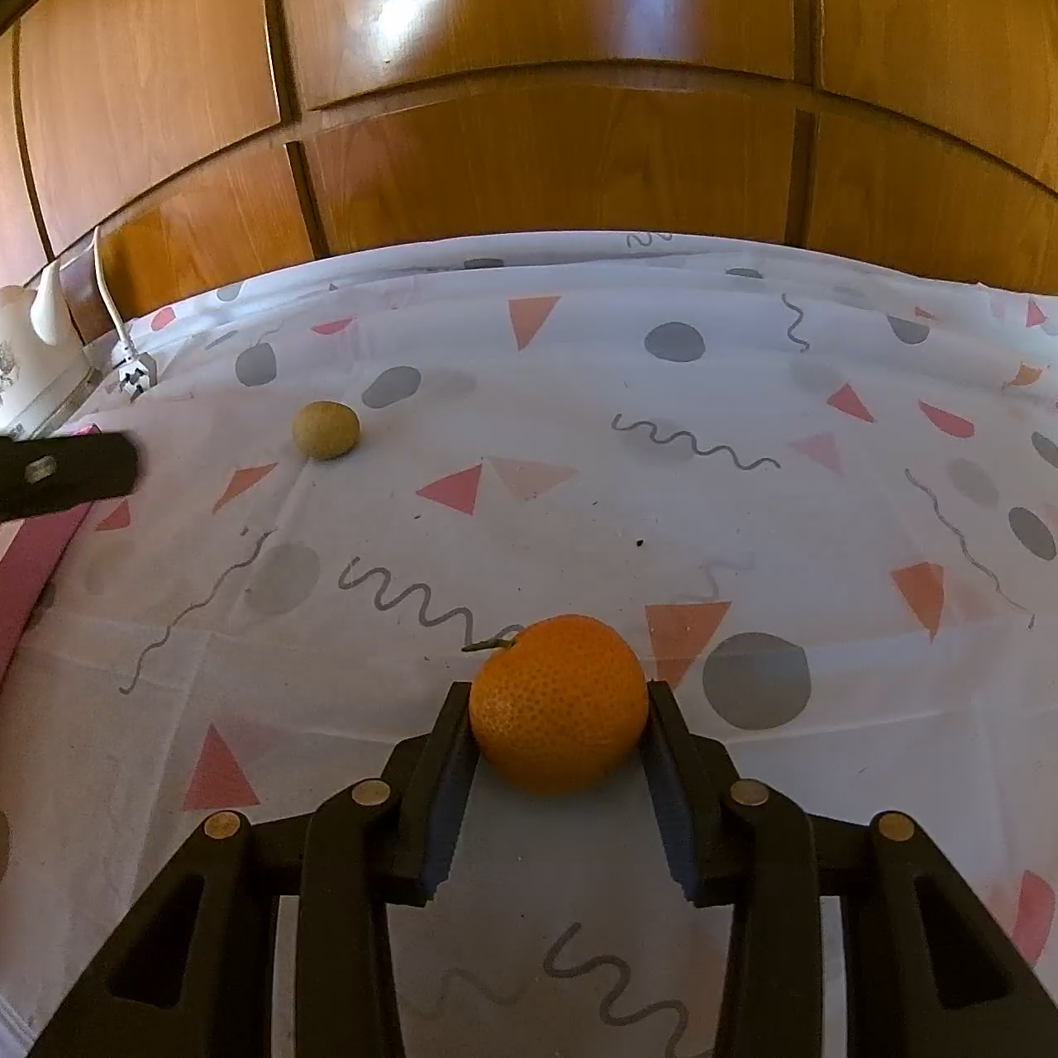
which farther the orange at column 558, row 705 vs the yellow fruit at column 323, row 425: the yellow fruit
Euclidean the yellow fruit at column 323, row 425–the orange at column 558, row 705: 15.7 centimeters
width of the orange at column 558, row 705: 3.7 centimeters
